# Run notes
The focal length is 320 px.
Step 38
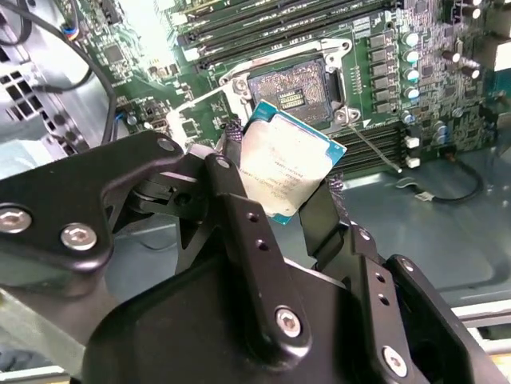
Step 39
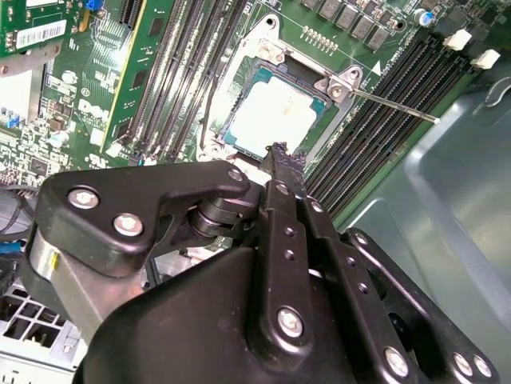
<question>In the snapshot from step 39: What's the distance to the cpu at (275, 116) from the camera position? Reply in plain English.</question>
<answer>Roughly 19.2 centimetres.</answer>
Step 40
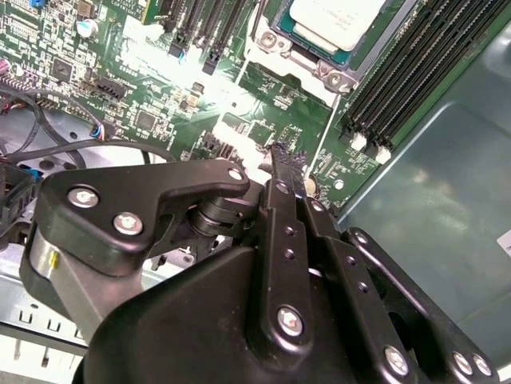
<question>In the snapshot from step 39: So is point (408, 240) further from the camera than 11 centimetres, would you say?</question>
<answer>yes</answer>
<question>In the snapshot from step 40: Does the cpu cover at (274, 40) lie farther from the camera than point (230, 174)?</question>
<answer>yes</answer>
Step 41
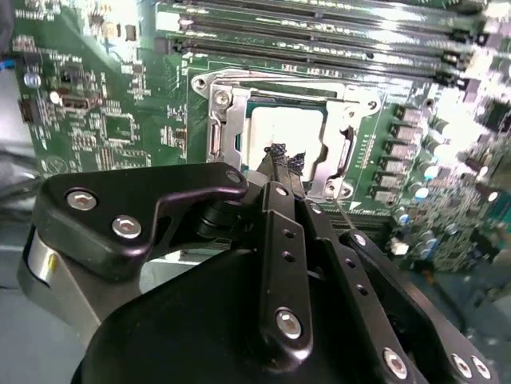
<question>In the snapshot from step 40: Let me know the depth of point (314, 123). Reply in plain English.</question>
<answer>About 21.5 centimetres from the camera.</answer>
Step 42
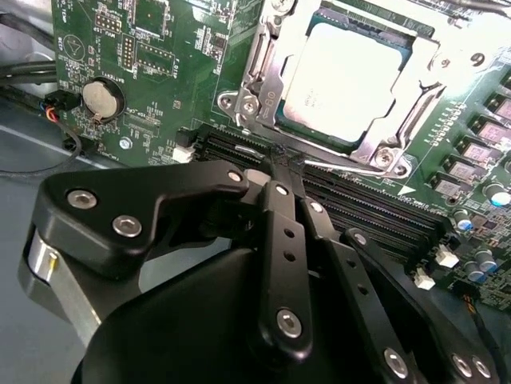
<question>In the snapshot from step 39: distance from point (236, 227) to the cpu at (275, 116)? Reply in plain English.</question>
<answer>I'd say 9.9 centimetres.</answer>
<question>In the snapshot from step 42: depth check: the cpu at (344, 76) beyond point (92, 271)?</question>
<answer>yes</answer>
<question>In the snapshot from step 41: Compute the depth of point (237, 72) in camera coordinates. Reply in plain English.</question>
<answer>That's 16.3 centimetres.</answer>
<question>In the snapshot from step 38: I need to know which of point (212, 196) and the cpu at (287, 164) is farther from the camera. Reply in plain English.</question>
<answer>The cpu at (287, 164) is the farther one.</answer>
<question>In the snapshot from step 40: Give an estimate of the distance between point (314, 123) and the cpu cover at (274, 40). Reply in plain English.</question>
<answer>It's about 6.1 centimetres.</answer>
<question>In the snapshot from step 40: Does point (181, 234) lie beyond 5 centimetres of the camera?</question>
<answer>yes</answer>
